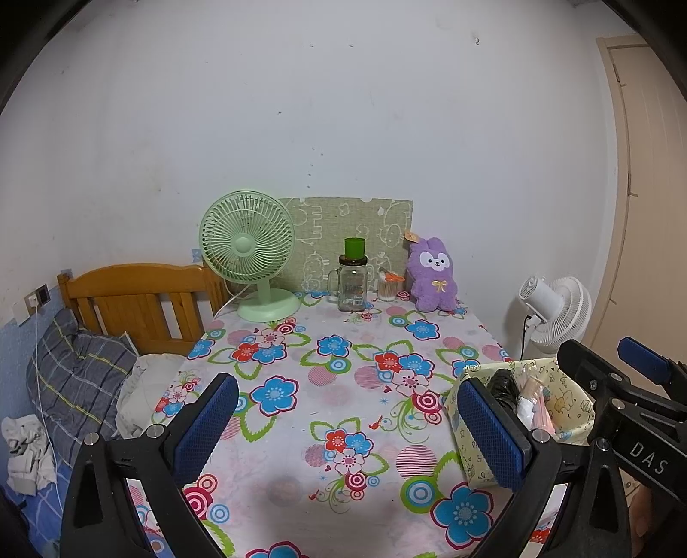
Would you say the spot at pixel x=369, y=210 or the spot at pixel x=471, y=464 is farther from the camera? The spot at pixel x=369, y=210.
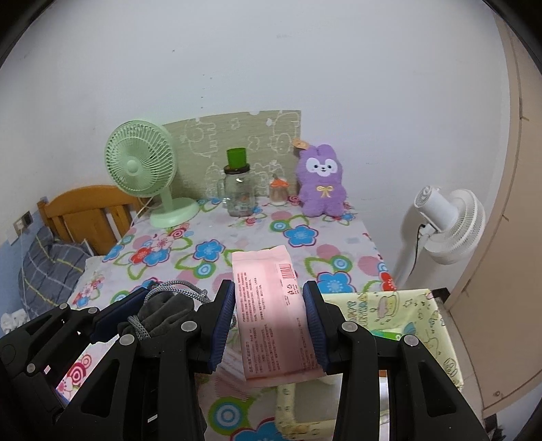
Would you say the spot at pixel x=287, y=232 or the spot at pixel x=270, y=135 is farther from the camera? The spot at pixel x=270, y=135.
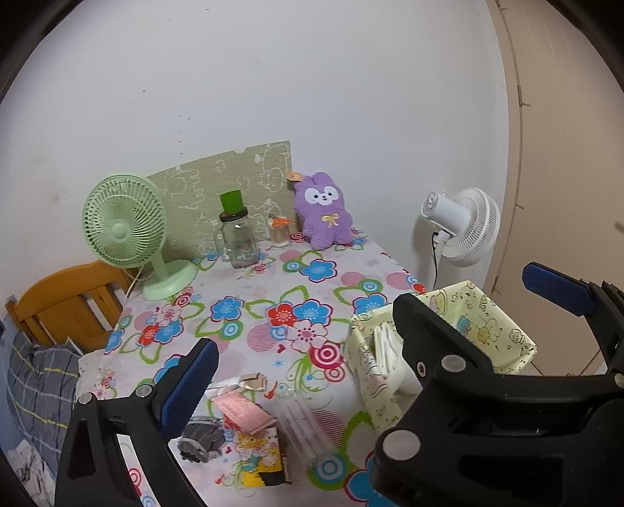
Would you say the spot at pixel x=216, y=446 or the spot at pixel x=345, y=178 is farther from the camera? The spot at pixel x=345, y=178.
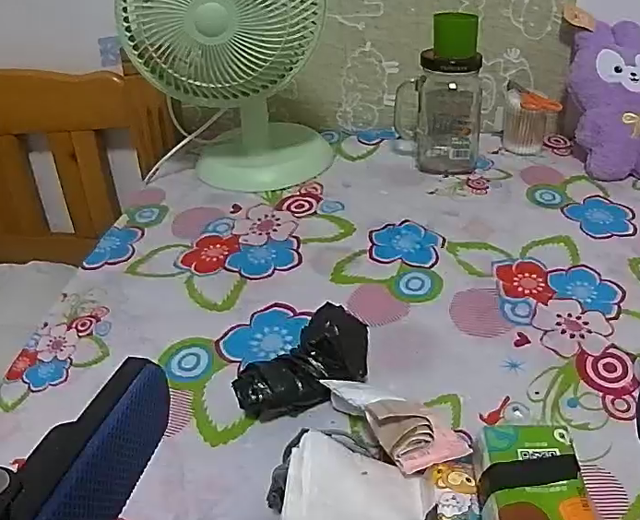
Would you say the spot at pixel x=520, y=129 or the spot at pixel x=474, y=475 is farther from the camera? The spot at pixel x=520, y=129.
